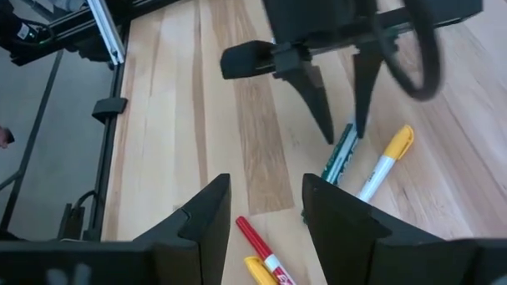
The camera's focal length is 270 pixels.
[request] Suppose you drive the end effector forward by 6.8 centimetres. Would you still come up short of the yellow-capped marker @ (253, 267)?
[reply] Yes.
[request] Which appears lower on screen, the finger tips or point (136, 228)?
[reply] Point (136, 228).
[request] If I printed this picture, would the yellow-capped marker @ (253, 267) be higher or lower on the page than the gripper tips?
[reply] Lower.
